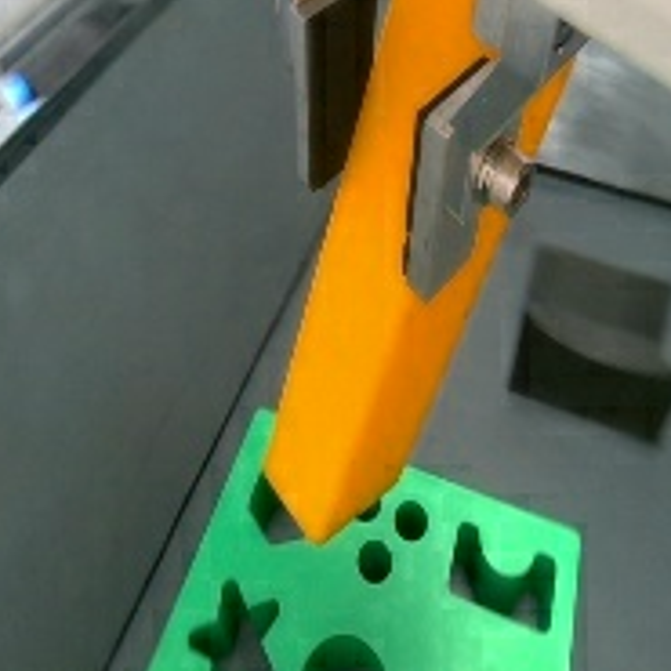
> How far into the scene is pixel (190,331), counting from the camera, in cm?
46.1
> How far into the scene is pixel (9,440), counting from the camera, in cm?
36.2
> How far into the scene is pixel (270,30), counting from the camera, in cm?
56.7
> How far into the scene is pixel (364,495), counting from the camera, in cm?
20.0
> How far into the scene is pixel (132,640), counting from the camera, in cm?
39.3
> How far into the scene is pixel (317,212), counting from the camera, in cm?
57.8
